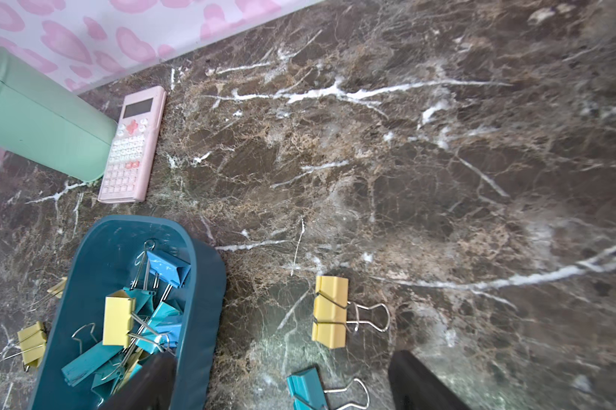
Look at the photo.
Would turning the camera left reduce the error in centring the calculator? yes
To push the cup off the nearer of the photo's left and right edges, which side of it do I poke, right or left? right
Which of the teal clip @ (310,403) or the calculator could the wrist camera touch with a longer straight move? the calculator
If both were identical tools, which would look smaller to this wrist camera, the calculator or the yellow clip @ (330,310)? the calculator
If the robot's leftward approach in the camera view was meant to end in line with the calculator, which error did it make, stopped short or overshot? stopped short
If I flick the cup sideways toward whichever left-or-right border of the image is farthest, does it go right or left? right
